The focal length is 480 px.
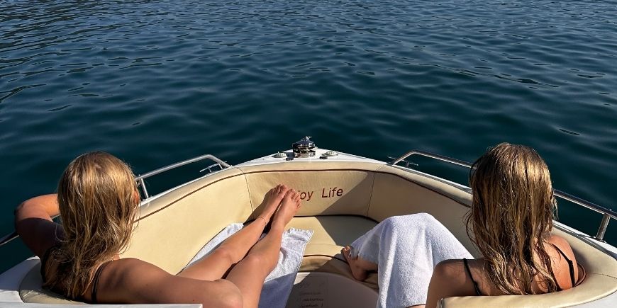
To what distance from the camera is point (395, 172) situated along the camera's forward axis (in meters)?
3.28

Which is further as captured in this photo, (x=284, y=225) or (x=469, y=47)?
(x=469, y=47)

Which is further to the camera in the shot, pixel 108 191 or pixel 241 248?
pixel 241 248

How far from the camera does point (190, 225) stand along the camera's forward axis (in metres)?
2.97

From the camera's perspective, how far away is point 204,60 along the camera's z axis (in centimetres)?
883

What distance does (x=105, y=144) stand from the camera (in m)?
5.68

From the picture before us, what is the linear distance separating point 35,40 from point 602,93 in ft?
35.6

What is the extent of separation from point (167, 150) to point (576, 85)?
5.74m

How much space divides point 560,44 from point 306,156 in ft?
24.7

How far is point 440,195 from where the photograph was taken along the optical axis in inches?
118

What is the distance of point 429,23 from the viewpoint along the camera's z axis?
1096 centimetres

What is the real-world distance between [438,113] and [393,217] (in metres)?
4.04

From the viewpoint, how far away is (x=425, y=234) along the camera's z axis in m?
2.42

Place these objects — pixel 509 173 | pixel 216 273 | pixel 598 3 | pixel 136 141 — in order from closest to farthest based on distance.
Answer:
1. pixel 509 173
2. pixel 216 273
3. pixel 136 141
4. pixel 598 3

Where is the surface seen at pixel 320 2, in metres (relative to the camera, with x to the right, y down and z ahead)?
(0.35, -4.58, 14.50)

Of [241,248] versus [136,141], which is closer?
[241,248]

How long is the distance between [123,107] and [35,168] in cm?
181

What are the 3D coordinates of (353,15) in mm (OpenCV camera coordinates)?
(1153, -3559, 12305)

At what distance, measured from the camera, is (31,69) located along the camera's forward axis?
8500mm

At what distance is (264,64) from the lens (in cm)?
852

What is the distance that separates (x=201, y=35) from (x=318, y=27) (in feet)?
8.72

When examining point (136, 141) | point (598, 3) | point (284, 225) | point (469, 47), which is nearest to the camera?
point (284, 225)

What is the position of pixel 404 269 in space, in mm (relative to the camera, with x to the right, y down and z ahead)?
(459, 552, 2295)
